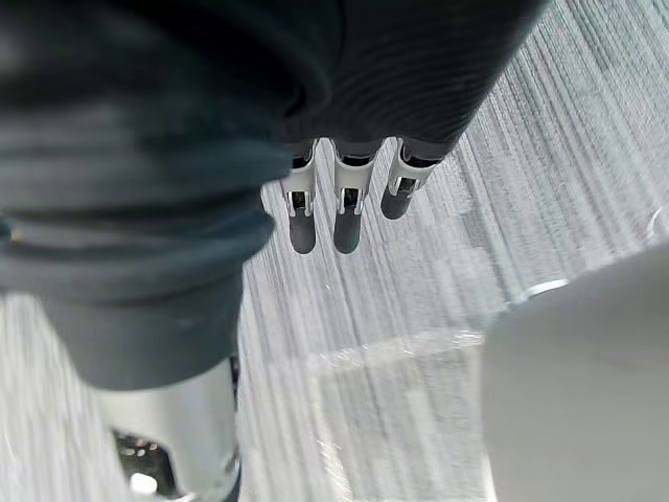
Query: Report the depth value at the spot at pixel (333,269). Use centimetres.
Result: Roughly 64.3 cm
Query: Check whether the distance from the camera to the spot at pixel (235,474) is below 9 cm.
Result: Yes
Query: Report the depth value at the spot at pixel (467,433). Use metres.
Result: Roughly 0.503 m
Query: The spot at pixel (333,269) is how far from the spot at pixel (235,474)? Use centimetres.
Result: Roughly 58.1 cm
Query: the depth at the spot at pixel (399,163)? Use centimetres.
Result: Roughly 12.7 cm
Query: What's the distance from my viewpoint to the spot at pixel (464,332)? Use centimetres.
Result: Roughly 51.7 cm
